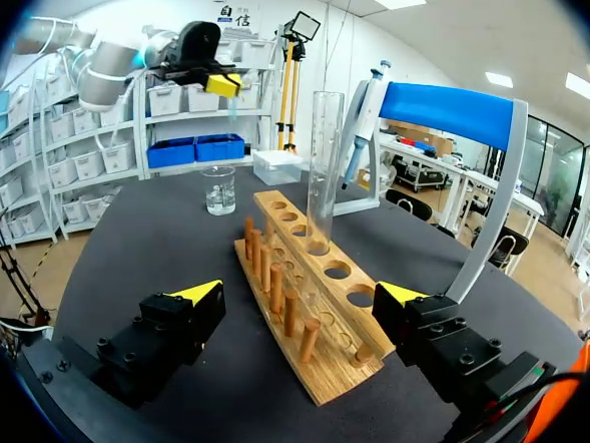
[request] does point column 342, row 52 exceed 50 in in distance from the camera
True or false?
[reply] true
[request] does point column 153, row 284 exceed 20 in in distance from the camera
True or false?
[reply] false
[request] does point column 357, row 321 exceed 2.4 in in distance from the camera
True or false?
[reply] true
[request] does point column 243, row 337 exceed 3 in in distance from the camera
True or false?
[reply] true
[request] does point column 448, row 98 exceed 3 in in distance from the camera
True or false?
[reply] true
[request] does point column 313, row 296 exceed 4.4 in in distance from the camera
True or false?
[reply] true
